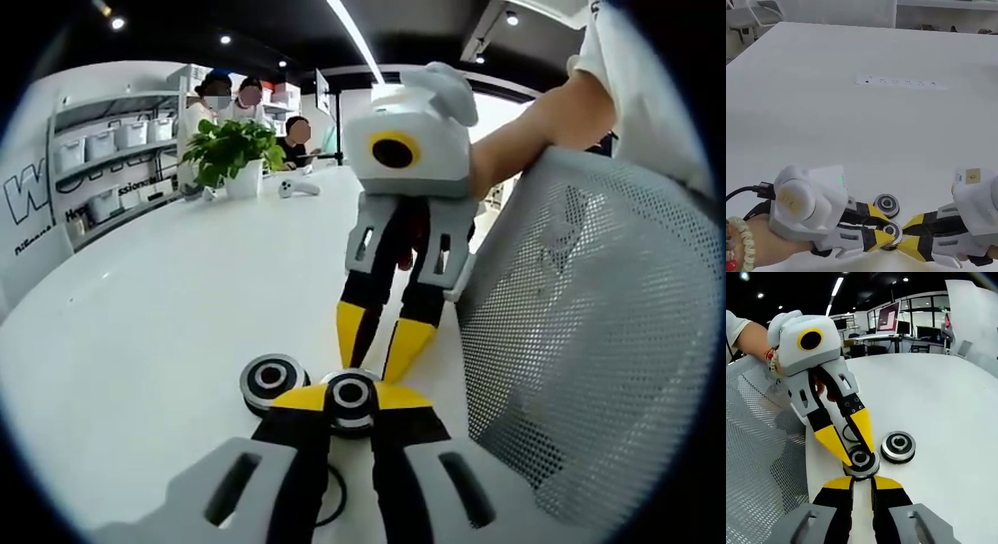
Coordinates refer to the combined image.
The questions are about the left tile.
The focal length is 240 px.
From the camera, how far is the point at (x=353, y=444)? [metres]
Depth: 0.109 metres.
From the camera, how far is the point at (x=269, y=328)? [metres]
Depth: 0.192 metres.
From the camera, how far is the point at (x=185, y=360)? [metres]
Depth: 0.150 metres.
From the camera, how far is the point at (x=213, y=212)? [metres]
Depth: 0.579 metres.
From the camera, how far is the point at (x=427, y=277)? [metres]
Depth: 0.138 metres.
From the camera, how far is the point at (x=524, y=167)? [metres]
Depth: 0.186 metres.
